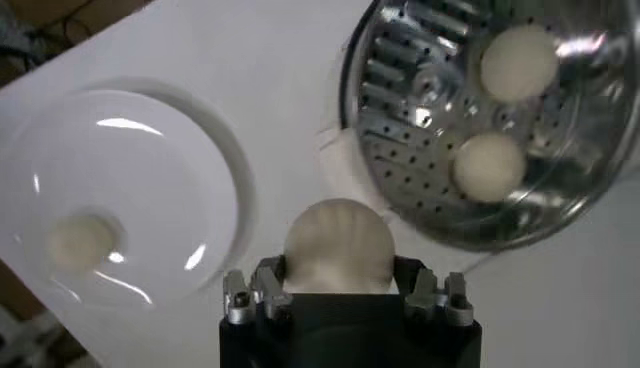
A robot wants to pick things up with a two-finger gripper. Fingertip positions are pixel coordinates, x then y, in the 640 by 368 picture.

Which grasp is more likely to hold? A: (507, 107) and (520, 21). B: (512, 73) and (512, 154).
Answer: A

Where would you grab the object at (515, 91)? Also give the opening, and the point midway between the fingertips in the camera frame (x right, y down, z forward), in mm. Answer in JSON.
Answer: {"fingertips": [[510, 21], [516, 107]], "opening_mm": 90, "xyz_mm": [207, -131, 354]}

